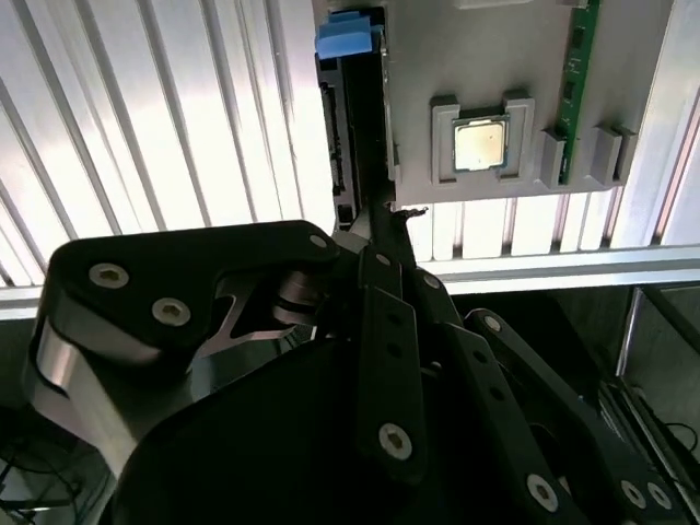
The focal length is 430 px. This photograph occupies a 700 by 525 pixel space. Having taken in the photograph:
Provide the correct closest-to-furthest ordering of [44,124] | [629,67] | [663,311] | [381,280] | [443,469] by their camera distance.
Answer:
[443,469] < [381,280] < [629,67] < [44,124] < [663,311]

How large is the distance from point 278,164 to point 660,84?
0.865 feet

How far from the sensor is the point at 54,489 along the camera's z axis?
177.7 centimetres

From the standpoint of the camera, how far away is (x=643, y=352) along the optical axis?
130.8 cm

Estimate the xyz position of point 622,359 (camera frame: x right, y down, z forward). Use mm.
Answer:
(848, 307, 1326)

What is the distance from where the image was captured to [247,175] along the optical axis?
327 mm

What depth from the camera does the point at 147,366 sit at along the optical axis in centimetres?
7.2

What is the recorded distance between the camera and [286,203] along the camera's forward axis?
33.8cm

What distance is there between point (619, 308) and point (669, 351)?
20.4cm

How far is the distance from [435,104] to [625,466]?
249mm

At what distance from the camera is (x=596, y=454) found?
0.082m

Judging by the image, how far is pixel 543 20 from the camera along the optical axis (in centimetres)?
25.9

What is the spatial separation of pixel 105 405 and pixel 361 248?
0.073 meters

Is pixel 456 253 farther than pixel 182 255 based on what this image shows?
Yes

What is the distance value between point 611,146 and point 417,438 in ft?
0.922

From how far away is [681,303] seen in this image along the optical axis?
1185 millimetres

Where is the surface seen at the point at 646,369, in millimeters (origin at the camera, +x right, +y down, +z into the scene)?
(939, 344, 1347)

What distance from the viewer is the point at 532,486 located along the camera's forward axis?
6.6cm

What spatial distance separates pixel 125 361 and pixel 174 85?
0.272 m

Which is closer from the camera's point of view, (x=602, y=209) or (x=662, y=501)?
(x=662, y=501)

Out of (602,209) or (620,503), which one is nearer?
(620,503)

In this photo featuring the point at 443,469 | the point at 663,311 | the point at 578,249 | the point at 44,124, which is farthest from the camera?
the point at 663,311

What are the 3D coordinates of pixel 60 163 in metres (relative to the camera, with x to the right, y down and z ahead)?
(-0.218, -0.073, 0.324)
